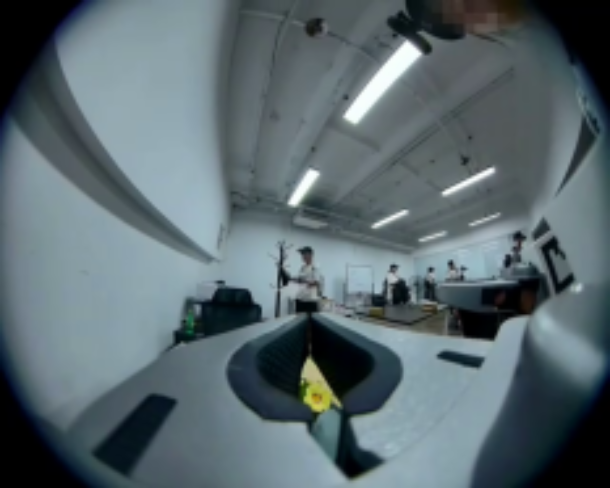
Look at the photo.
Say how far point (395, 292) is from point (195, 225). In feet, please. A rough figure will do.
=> That's roughly 15 feet.
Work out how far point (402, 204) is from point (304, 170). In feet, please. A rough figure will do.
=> The distance is about 12 feet.
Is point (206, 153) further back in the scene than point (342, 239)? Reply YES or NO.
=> NO
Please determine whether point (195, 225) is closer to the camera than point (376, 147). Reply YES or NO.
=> YES
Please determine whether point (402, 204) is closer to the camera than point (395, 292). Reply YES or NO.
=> NO
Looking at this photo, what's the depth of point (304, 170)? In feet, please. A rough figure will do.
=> Approximately 10 feet.
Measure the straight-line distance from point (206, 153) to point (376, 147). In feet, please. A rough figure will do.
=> About 9 feet, straight-line.
